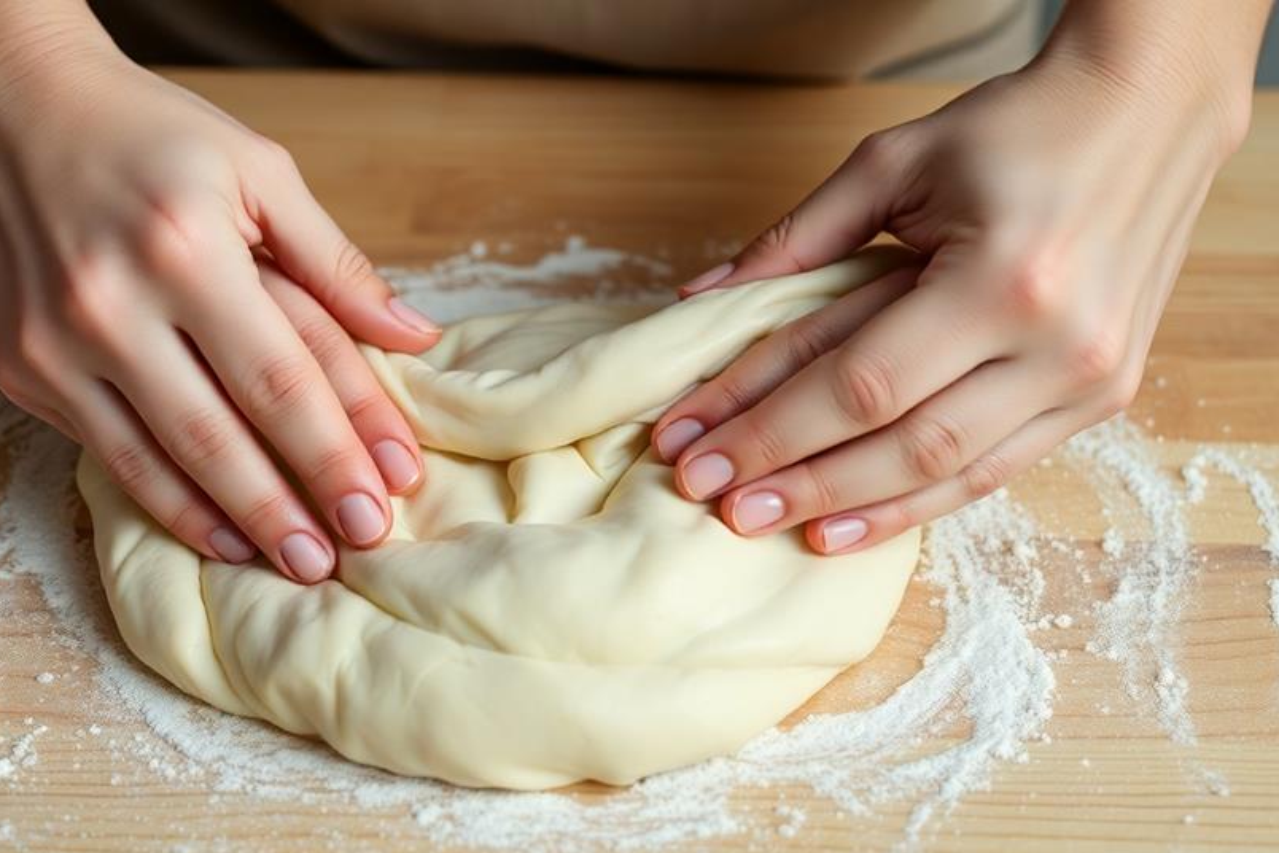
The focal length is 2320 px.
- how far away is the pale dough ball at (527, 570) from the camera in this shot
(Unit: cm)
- I'd say 61.1 centimetres.
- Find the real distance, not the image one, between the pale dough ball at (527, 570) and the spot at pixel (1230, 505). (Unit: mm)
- Straight line: 228 millimetres.
